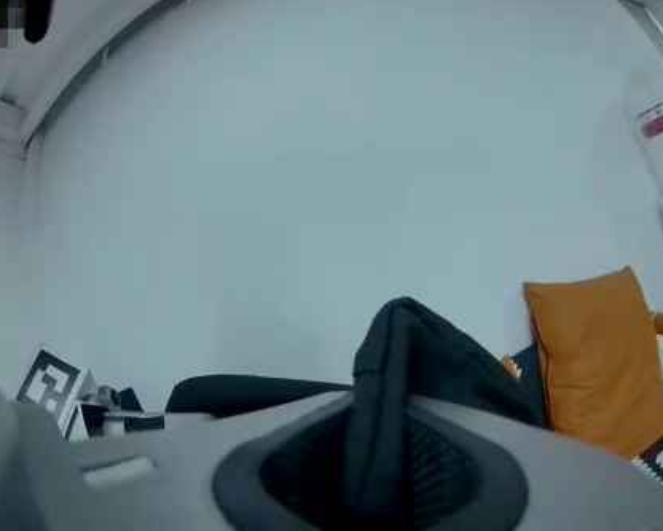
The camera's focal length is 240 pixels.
The camera sees the spot at (553, 405) at a depth of 14.7 inches.
The camera sees the spot at (271, 74) at a depth of 27.8 inches.
The camera sees the spot at (525, 174) at a depth of 21.6 inches.
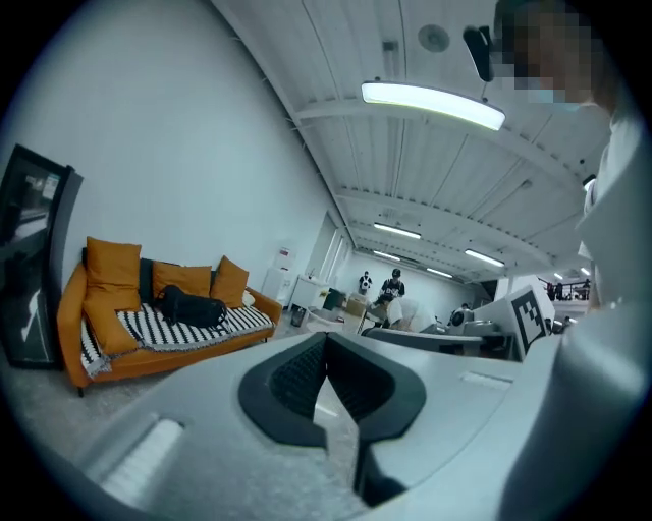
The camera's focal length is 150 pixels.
The camera sees the backpack @ (189, 306) at a depth of 32.2 inches.
The camera sees the spot at (456, 287) at a depth of 194.5 inches.
The camera sees the spot at (243, 245) at a depth of 67.5 inches.
